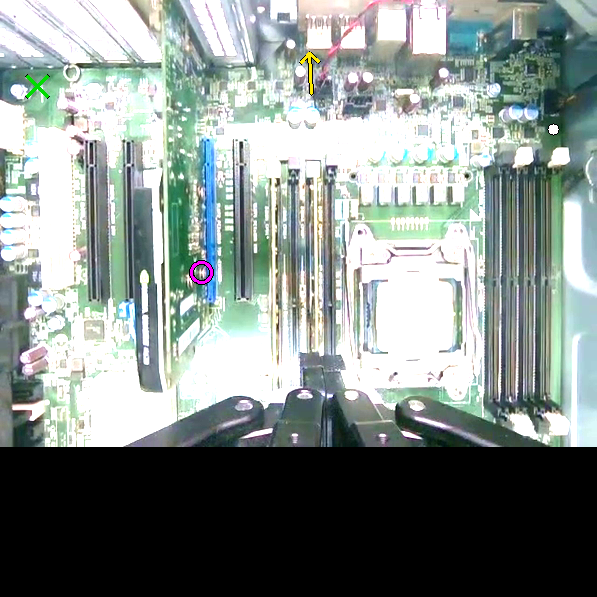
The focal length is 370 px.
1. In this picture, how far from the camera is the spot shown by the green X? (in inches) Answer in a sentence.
I'd estimate 8 inches.
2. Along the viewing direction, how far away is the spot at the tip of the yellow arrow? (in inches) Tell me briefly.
Close to 8 inches.
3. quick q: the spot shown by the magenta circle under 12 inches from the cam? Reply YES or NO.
YES
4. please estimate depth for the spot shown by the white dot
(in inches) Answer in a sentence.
It's about 8 inches away.
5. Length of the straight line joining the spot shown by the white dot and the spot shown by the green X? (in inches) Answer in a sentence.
They're about 12 inches apart.
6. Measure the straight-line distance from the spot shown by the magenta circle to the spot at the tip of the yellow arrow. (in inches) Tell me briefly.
Approximately 5 inches.
